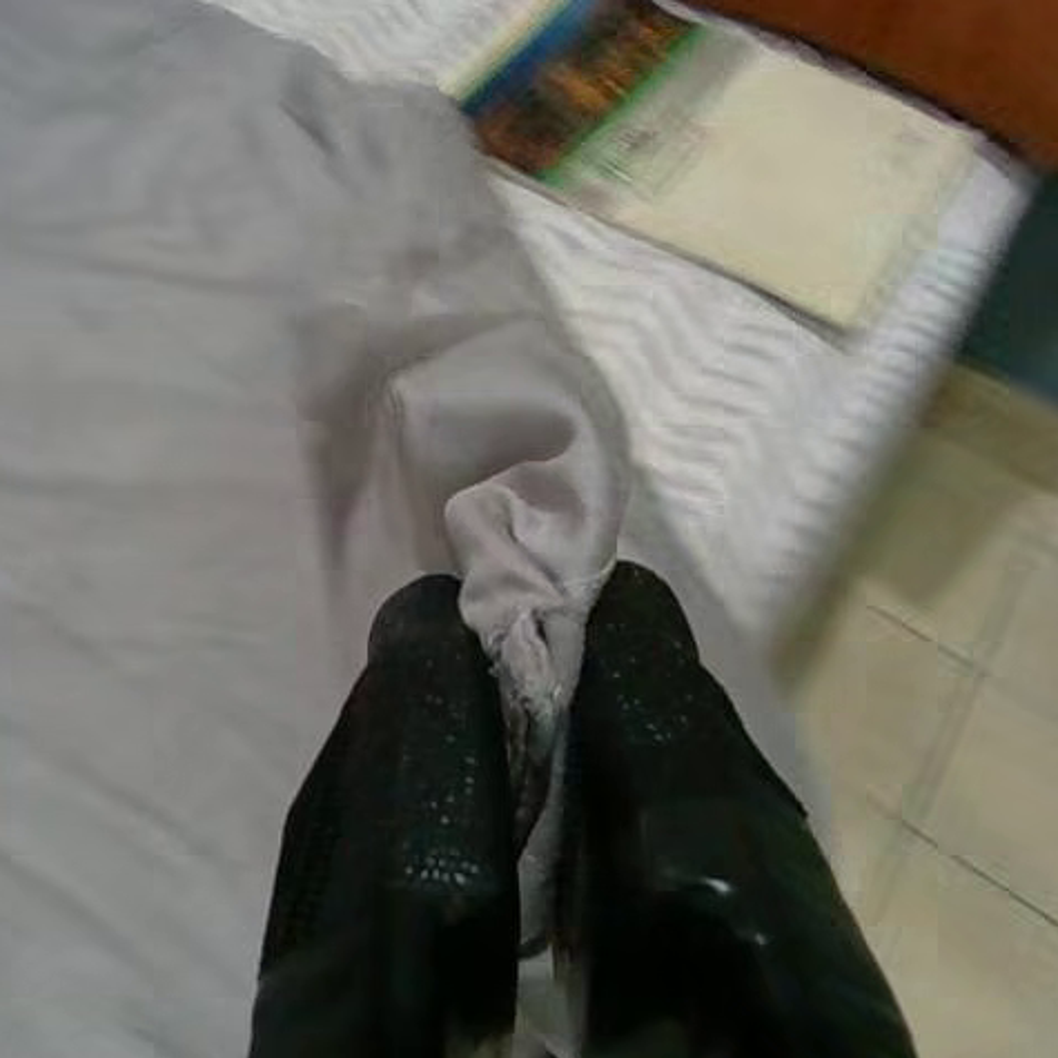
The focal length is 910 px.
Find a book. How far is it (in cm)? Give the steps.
Position in the image: (791, 177)
Edge pixels: (493, 38), (925, 238)
Size in the image = sqrt((925 - 493)**2 + (238 - 38)**2) = 476 px
True size ~ 28.6 cm
Depth = focal length * true size / size in the image = 910 * 28.6 / 476 = 54.7 cm
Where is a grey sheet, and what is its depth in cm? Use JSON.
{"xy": [143, 339], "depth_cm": 40.3}
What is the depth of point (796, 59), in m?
0.554
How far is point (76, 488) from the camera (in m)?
0.359
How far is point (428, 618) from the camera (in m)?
0.074
